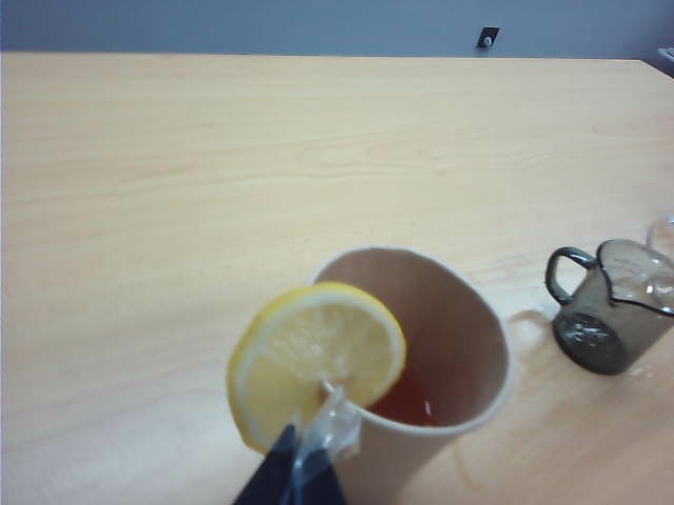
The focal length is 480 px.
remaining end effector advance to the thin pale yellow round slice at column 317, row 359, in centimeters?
4.0 centimeters
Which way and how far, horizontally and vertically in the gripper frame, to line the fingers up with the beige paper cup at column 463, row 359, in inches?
2.1 inches right, then 1.7 inches down
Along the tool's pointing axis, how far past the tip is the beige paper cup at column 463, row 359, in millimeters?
74 millimeters
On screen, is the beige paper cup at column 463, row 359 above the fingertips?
yes
